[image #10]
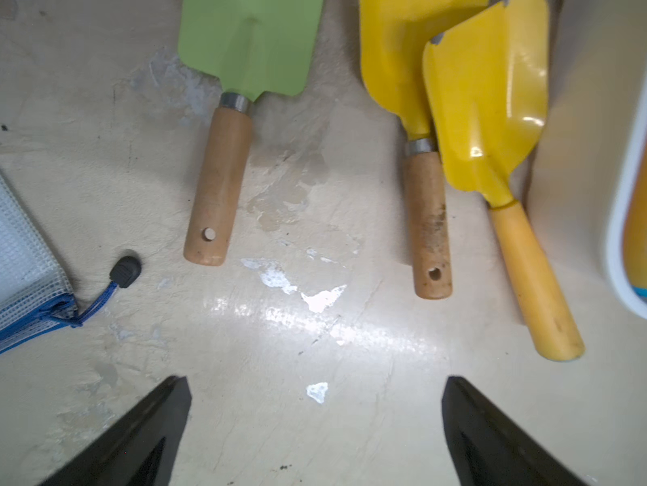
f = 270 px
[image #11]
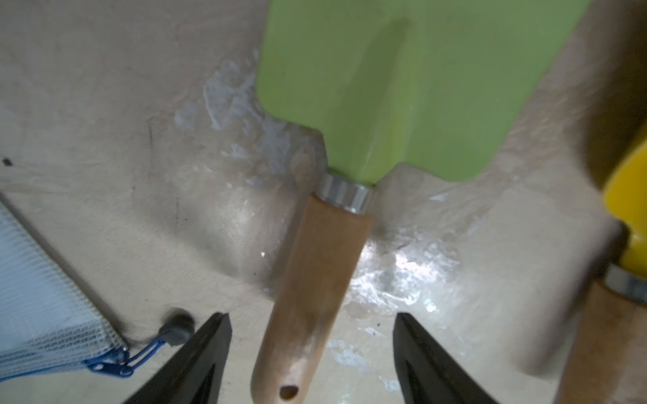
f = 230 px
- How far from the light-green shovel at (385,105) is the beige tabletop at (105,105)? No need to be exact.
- 9 centimeters
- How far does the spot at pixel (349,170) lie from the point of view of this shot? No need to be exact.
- 7 centimeters
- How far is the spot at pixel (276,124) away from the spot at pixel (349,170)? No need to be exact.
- 3 centimeters
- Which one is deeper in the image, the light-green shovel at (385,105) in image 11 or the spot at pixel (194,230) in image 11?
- the spot at pixel (194,230) in image 11
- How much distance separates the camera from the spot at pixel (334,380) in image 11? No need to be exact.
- 13 centimeters
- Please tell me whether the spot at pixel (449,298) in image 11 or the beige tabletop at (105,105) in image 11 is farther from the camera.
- the spot at pixel (449,298) in image 11
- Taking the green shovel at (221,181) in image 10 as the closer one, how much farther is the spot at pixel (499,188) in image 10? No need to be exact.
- 3 centimeters
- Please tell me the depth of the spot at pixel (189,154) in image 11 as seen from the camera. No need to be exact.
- 8 centimeters
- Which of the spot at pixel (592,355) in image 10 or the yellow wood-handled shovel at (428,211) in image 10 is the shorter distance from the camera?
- the yellow wood-handled shovel at (428,211) in image 10
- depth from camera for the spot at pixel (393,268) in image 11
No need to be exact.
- 9 centimeters
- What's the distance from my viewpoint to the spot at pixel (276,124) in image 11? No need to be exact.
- 7 centimeters
